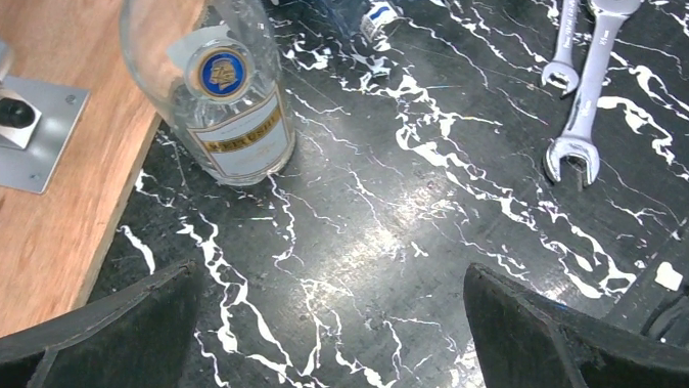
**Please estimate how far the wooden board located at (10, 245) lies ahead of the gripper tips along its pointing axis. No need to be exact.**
12 cm

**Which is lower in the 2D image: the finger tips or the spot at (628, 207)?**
the finger tips

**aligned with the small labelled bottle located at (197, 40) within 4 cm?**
no

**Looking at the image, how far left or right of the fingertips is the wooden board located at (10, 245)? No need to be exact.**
26 cm left

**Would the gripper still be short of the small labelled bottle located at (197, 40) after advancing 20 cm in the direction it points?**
no

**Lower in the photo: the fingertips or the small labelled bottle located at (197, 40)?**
the fingertips

